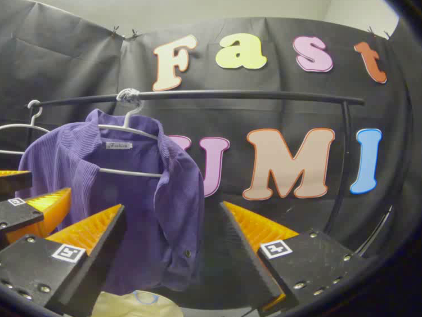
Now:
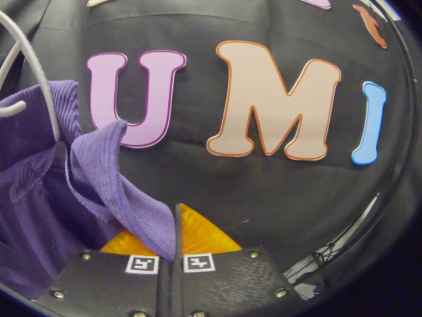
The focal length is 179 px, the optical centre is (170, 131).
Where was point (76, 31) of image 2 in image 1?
[149, 113]
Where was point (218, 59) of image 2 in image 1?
[248, 142]
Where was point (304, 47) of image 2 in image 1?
[306, 119]
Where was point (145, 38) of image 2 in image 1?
[201, 126]
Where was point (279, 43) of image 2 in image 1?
[288, 121]
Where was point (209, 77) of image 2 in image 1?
[244, 152]
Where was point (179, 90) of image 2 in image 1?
[225, 162]
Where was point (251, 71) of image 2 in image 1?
[268, 148]
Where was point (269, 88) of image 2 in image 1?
[280, 157]
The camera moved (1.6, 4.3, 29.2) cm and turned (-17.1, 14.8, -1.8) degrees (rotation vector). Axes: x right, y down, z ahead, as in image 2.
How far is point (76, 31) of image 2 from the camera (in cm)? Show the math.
Same point in image 1: (149, 113)
Lens distortion: too large to triangulate
Estimated depth ≈ 48.3 cm
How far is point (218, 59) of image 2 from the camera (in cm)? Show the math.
Same point in image 1: (248, 142)
Lens distortion: too large to triangulate
Estimated depth ≈ 37.7 cm
